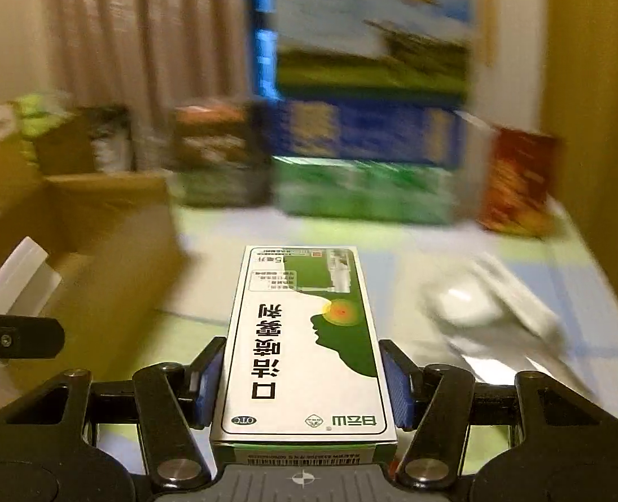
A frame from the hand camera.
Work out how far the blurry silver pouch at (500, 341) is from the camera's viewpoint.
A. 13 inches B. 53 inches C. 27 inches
A

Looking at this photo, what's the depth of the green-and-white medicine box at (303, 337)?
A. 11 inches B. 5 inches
B

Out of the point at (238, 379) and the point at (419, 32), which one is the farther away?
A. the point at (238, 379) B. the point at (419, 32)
B

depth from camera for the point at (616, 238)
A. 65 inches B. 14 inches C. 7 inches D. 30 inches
D

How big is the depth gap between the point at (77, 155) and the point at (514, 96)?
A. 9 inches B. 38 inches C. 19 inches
C

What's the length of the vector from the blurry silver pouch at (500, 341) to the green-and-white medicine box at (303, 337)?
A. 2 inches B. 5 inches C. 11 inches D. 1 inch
C

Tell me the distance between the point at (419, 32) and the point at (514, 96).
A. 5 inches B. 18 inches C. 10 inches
B

